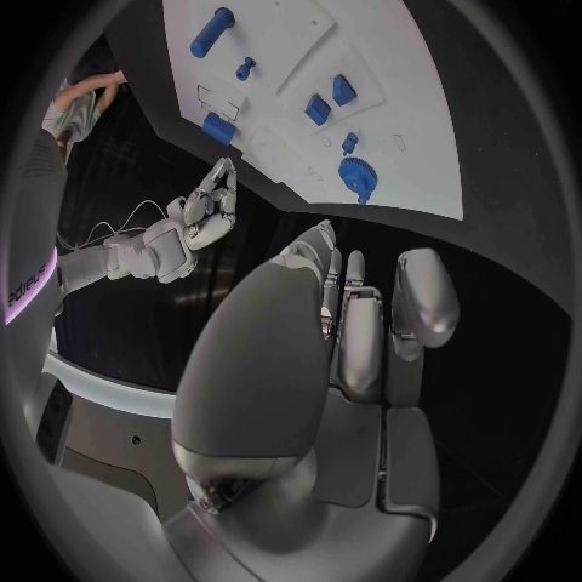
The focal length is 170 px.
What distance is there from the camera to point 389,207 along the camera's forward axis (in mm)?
254

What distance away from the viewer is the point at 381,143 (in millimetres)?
139

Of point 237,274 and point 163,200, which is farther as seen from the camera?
point 237,274

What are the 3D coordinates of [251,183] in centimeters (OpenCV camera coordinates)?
(-14.8, -32.0, 53.9)

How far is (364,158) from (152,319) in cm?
129.0

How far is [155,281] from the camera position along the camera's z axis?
2.706ft

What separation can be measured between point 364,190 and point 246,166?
355mm

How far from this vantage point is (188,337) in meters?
1.079

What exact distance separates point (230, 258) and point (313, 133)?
1005 mm

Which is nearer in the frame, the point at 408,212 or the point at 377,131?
the point at 377,131

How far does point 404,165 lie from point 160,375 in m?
1.625

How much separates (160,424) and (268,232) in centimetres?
156.3

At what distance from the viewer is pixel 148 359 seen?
0.915 metres

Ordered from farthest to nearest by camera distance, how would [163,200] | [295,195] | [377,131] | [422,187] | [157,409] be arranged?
[157,409] → [163,200] → [295,195] → [422,187] → [377,131]

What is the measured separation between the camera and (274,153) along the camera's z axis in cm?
26.4

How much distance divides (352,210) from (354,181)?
0.530ft

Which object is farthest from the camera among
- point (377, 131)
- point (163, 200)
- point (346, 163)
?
point (163, 200)

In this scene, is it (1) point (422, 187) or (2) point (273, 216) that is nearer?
(1) point (422, 187)

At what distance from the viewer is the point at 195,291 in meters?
1.006

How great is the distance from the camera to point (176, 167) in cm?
71.5

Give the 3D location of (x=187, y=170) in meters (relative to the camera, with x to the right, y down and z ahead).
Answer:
(-0.624, -0.584, 0.754)

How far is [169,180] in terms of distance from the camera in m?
0.716

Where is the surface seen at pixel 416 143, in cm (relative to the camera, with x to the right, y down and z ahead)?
(12.6, -12.1, 10.9)
